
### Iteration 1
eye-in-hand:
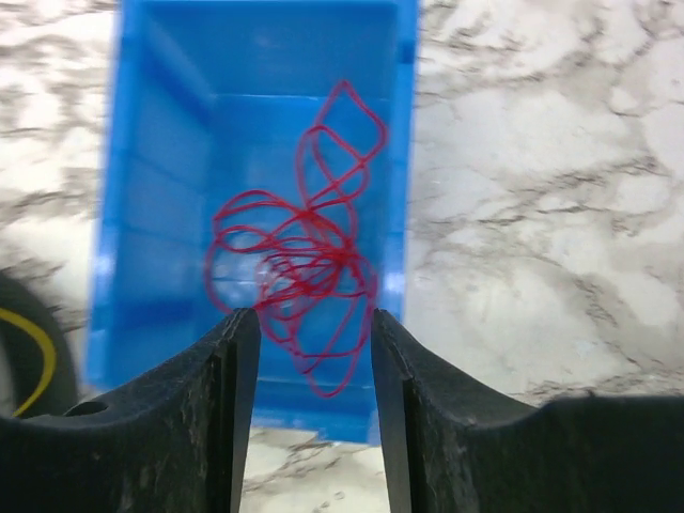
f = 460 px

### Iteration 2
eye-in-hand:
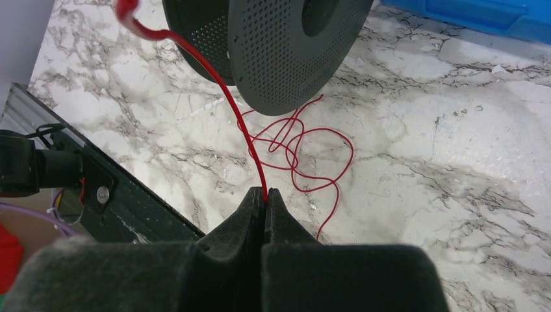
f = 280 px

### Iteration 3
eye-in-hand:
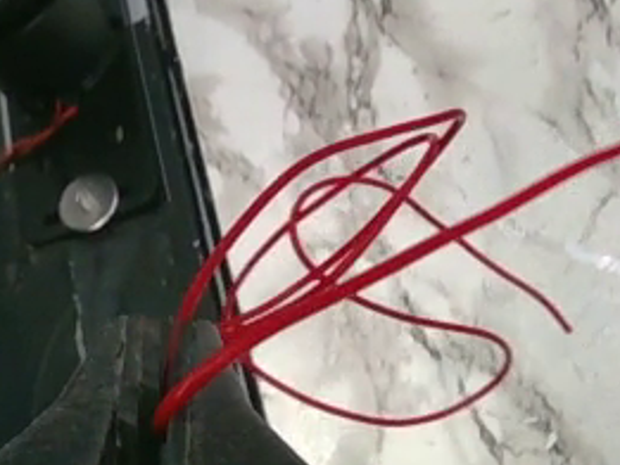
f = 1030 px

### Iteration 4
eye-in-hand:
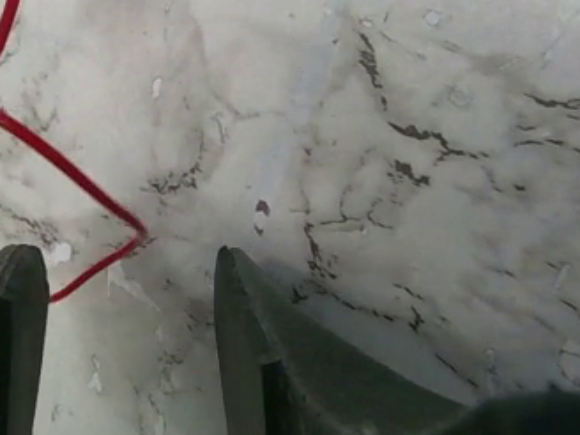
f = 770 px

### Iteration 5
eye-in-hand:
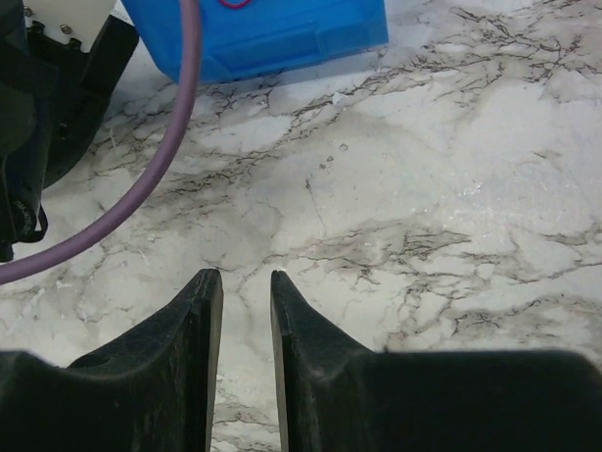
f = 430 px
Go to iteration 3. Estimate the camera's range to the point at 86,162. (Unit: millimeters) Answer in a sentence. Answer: The camera sees the point at 86,162 at a depth of 479mm.
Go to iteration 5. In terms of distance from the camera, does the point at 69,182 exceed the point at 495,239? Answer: yes
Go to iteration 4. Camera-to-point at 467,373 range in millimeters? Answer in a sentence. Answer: The z-distance from the camera to the point at 467,373 is 128mm.
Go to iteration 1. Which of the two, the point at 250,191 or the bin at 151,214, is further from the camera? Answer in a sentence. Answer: Ranking the point at 250,191 and the bin at 151,214 by depth, the farther comes out as the point at 250,191.
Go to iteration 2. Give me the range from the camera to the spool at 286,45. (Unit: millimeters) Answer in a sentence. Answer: Along the camera's viewing axis, the spool at 286,45 is 197mm out.
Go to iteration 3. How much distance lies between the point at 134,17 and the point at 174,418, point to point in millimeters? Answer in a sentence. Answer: The direct distance between the point at 134,17 and the point at 174,418 works out to 441mm.
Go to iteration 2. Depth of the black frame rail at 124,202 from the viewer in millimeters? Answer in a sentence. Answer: The picture puts the black frame rail at 124,202 at a depth of 446mm.
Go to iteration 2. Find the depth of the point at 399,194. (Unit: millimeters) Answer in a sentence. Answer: The camera sees the point at 399,194 at a depth of 282mm.
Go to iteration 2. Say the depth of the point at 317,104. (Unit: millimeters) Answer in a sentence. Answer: In camera coordinates, the point at 317,104 has a depth of 320mm.
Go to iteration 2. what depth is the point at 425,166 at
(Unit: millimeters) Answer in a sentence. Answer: The range from the camera to the point at 425,166 is 273mm.
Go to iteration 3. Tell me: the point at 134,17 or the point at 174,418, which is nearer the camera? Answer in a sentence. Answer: From the camera's viewpoint, the closer of the point at 134,17 and the point at 174,418 is the point at 174,418.
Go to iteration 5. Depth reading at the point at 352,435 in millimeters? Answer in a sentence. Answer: The picture puts the point at 352,435 at a depth of 36mm.
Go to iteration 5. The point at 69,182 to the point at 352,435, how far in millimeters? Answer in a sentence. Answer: Measured point to point, the point at 69,182 and the point at 352,435 are 390mm apart.
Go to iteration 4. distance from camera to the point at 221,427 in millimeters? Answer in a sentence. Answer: The depth of the point at 221,427 is 158mm.
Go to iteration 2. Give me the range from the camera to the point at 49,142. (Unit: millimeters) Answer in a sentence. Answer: The depth of the point at 49,142 is 515mm.
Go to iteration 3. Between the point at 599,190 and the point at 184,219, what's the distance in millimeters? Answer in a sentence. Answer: Between the point at 599,190 and the point at 184,219, the distance is 175mm.
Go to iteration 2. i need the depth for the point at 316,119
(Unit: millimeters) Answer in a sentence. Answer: The point at 316,119 is at a depth of 320mm.
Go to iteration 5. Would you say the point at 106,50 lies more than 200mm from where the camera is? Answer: yes
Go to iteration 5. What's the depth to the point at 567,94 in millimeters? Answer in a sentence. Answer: The distance between the camera and the point at 567,94 comes out to 272mm.
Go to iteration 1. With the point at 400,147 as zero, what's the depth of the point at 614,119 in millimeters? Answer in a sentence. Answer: The range offset of the point at 614,119 beyond the point at 400,147 is 105mm.
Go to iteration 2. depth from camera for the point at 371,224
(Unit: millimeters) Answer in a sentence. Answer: Measured from the camera, the point at 371,224 is 292mm away.
